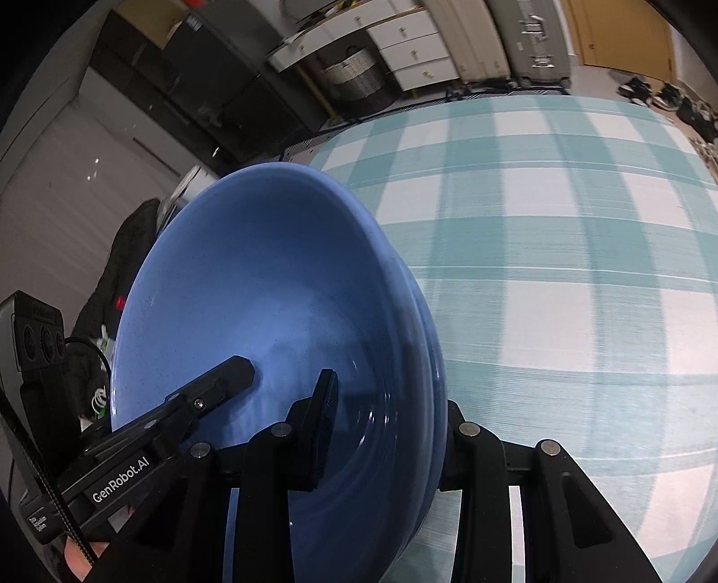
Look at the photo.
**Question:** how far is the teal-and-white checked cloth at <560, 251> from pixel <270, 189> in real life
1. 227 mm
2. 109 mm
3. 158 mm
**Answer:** 1

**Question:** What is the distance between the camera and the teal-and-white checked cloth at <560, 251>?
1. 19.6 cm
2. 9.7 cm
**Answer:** 1

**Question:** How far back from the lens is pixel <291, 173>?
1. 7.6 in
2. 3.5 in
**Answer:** 2

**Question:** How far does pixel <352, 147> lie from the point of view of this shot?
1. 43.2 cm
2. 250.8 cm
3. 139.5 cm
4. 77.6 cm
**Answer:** 1

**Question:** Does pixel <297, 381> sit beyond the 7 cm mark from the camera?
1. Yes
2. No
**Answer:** 1

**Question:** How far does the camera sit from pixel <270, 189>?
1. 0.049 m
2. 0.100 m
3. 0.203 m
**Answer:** 2

